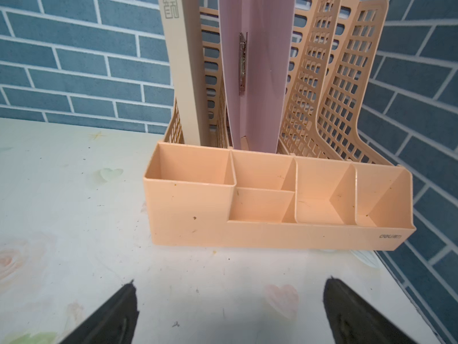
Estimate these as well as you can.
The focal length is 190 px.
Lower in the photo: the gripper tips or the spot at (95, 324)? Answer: The spot at (95, 324)
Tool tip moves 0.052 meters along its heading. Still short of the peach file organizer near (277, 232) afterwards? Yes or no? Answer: Yes
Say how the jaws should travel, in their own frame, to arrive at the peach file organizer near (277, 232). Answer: Right: 0.06 meters, down: 0.07 meters, forward: 0.11 meters
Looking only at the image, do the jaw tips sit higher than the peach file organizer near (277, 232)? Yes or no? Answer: No
